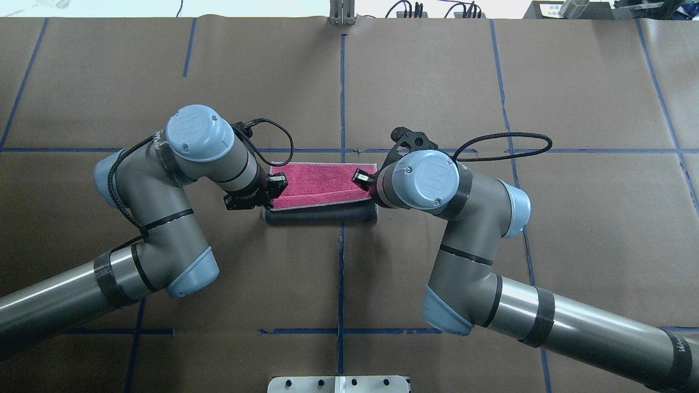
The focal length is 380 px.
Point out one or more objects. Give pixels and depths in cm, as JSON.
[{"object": "metal cup", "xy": [573, 9], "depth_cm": 107.7}, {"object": "aluminium frame post", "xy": [342, 12], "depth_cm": 99.1}]
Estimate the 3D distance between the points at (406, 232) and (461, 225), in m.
0.311
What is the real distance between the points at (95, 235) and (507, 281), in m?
0.819
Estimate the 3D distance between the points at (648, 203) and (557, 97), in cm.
31.8
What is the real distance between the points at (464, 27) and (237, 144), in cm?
76.8
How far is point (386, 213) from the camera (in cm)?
84.5
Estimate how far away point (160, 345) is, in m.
0.740
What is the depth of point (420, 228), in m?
0.830
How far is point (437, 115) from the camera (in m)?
0.935
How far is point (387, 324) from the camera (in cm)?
76.2
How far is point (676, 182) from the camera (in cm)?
87.2
